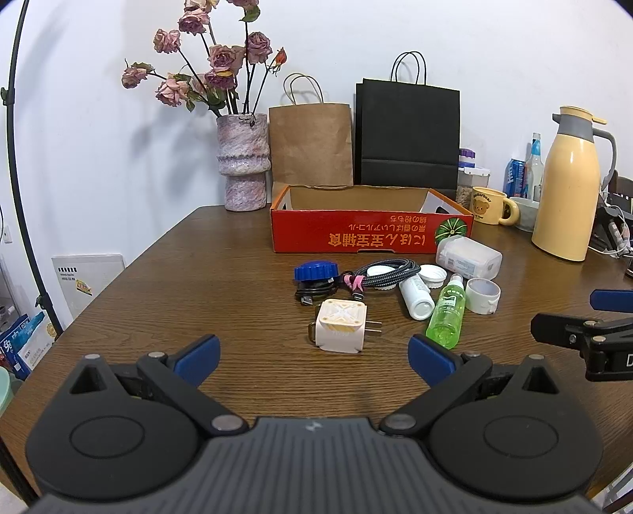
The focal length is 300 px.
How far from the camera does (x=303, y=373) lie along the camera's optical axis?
0.24m

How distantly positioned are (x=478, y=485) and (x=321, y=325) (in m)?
0.22

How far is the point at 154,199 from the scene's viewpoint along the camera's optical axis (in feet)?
2.65

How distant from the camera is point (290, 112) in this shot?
26.66 inches

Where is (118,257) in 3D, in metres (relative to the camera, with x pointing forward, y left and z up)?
(0.878, 0.698, 0.022)

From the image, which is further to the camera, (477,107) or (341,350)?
(477,107)

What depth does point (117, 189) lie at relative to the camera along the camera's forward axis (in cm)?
78.6

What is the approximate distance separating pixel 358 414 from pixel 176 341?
19.3cm

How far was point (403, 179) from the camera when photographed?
0.68m

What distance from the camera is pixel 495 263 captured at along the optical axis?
37.1 centimetres

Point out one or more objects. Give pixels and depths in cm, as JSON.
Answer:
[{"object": "white charger plug", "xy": [340, 325], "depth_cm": 24.9}, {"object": "red cardboard box", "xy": [368, 237], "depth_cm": 45.4}]

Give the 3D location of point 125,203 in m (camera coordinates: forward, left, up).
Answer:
(0.807, 0.620, 0.199)

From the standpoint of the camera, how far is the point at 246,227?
1.964 ft

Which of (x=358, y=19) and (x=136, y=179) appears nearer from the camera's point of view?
(x=358, y=19)

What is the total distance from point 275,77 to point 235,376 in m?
0.74

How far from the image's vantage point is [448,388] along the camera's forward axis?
0.236 ft

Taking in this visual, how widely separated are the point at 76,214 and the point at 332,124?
94.5 centimetres

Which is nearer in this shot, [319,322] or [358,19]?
[319,322]
